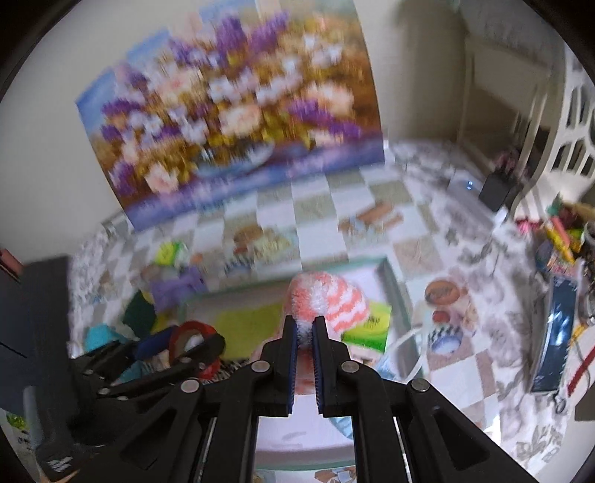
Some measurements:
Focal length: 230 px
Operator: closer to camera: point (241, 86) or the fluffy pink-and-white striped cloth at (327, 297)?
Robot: The fluffy pink-and-white striped cloth at (327, 297) sits closer.
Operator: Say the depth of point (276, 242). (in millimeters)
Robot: About 351 millimeters.
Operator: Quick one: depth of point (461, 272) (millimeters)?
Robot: Around 263 millimeters.
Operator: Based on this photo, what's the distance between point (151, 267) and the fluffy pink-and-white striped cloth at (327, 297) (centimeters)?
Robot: Close to 41.7 centimeters.
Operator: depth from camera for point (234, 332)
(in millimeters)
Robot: Depth: 262 millimeters.
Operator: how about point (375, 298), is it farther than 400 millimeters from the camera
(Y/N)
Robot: N
